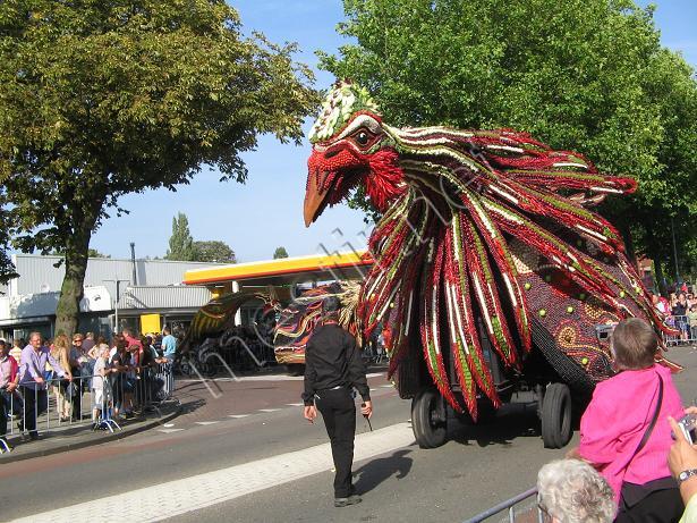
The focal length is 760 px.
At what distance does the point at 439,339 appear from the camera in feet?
26.3

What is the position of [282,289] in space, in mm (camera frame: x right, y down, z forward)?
(-2623, 1130, 30312)

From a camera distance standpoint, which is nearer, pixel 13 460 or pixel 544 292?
pixel 544 292

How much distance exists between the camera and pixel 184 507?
278 inches

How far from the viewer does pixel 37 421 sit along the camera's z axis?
45.4 feet

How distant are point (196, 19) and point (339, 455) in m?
16.4

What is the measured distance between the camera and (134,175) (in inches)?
787

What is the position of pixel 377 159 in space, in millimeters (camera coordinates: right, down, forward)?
(286, -991, 7379)

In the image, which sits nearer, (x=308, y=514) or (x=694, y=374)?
(x=308, y=514)

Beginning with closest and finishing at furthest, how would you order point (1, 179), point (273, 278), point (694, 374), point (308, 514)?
point (308, 514) < point (694, 374) < point (1, 179) < point (273, 278)

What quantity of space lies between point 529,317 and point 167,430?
835cm

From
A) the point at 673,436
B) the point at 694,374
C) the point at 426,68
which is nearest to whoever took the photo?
the point at 673,436

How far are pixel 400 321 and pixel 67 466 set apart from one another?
539 cm

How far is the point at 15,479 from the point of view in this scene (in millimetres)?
9625

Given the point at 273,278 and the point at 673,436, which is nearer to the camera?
the point at 673,436

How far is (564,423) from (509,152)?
3.14 m

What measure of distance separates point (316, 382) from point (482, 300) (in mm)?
1972

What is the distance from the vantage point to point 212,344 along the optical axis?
29.0m

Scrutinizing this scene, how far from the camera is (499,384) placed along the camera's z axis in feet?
27.4

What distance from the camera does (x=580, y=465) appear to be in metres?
2.96

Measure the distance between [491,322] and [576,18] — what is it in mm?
18223

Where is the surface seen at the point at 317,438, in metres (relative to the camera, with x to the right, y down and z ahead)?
(-0.44, 2.52, 10.84)

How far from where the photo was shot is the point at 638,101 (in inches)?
1041
